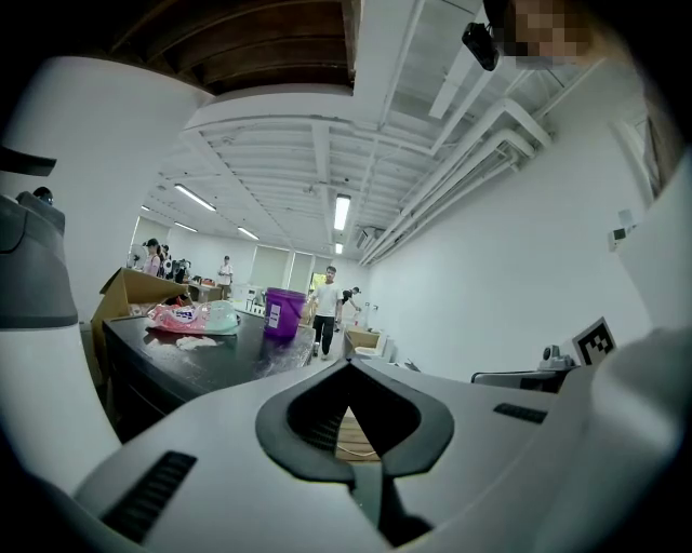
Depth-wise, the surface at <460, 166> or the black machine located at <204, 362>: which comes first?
the black machine located at <204, 362>
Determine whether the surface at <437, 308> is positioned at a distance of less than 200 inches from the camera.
yes
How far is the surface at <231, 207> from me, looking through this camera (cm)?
approx. 341.7 centimetres
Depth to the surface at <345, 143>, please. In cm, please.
approx. 147.3 centimetres
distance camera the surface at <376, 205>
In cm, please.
approx. 265.2 centimetres
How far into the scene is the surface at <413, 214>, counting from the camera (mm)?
approx. 2046 millimetres
